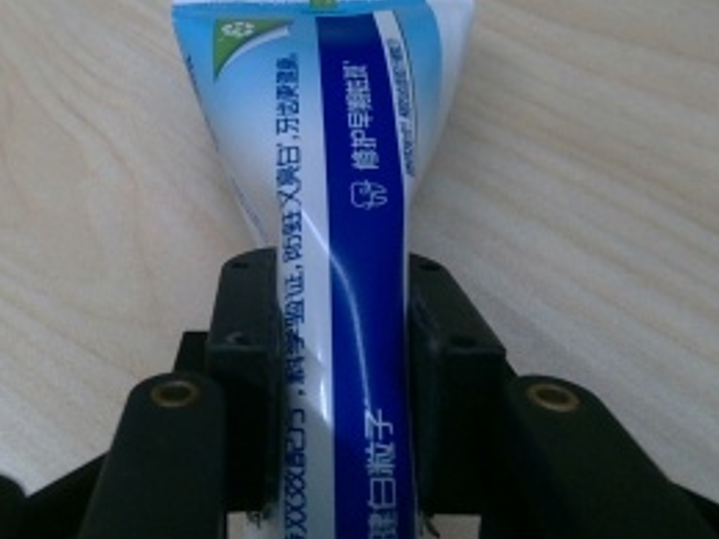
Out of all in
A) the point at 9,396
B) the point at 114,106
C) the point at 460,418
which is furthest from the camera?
the point at 114,106

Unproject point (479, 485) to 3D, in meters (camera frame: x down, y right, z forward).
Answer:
(0.027, 0.015, 0.078)

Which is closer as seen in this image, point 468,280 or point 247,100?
point 247,100

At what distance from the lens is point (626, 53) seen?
0.148 m

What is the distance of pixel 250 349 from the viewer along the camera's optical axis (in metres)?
0.071

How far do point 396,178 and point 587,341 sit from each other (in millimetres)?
63

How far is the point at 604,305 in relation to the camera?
13.0 cm

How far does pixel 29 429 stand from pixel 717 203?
15.0 centimetres

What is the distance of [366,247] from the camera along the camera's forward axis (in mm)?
85

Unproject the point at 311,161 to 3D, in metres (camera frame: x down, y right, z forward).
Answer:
(-0.015, -0.007, 0.085)

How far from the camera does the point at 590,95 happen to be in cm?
14.4

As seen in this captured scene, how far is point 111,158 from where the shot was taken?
13.0cm

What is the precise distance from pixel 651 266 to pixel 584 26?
0.195 ft

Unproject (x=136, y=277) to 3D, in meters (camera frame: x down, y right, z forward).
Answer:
(0.002, -0.047, 0.123)

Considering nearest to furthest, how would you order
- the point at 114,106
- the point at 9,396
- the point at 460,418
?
the point at 460,418
the point at 9,396
the point at 114,106

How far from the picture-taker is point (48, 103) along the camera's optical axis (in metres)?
0.133

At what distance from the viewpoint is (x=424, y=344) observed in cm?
7.8

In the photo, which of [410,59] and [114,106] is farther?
[114,106]

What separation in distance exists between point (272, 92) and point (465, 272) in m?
0.061

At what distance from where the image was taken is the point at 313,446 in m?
0.080

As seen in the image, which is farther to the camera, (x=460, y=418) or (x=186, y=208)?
(x=186, y=208)

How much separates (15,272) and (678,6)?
0.165m

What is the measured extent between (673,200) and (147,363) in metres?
0.115
